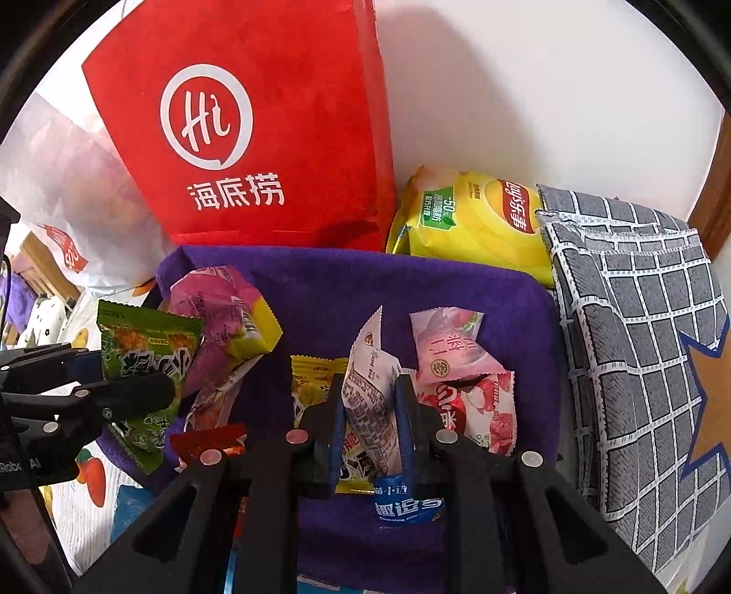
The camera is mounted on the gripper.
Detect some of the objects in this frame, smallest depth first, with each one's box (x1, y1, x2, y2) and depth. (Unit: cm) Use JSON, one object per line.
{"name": "blue snack packet", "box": [374, 474, 443, 524], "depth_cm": 10.7}
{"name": "yellow snack packet", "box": [291, 355, 375, 494], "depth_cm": 13.1}
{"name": "red snack packet", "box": [415, 372, 517, 455], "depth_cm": 13.8}
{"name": "pink candy packet", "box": [170, 266, 282, 396], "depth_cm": 15.4}
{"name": "pink candy packet", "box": [410, 307, 506, 384], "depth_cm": 15.8}
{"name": "yellow snack packet", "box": [387, 166, 554, 287], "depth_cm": 20.4}
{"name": "purple cloth bin", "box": [100, 246, 561, 594], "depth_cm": 21.7}

